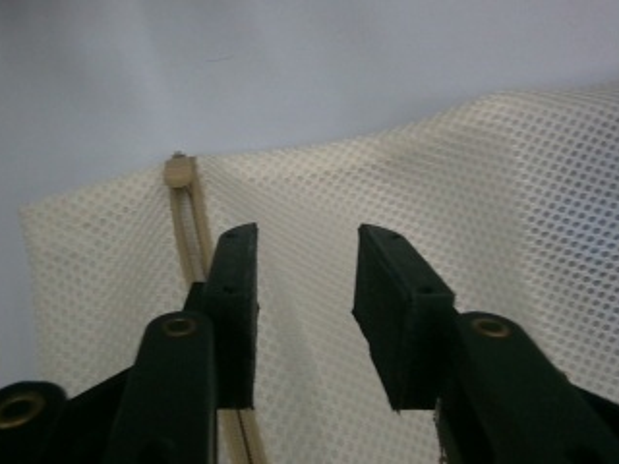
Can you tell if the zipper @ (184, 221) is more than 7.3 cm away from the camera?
Yep.

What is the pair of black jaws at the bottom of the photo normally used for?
Gripping and holding objects

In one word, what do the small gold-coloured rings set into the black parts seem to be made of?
Metal

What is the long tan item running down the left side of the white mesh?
It looks like a zipper.

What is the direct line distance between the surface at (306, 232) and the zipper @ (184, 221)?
5.1 cm.

